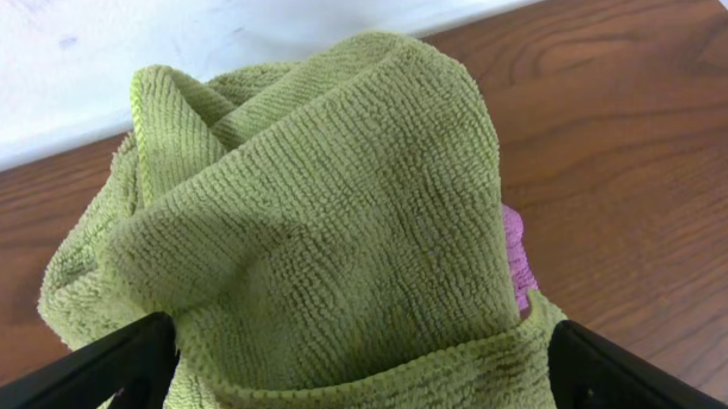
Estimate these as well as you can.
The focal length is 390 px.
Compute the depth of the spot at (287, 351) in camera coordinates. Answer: That's 9.2 cm.
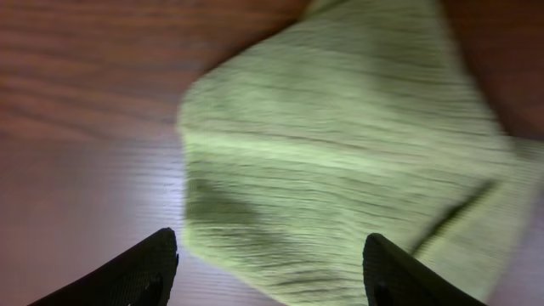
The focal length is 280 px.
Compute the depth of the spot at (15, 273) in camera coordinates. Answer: That's 23.8 cm.
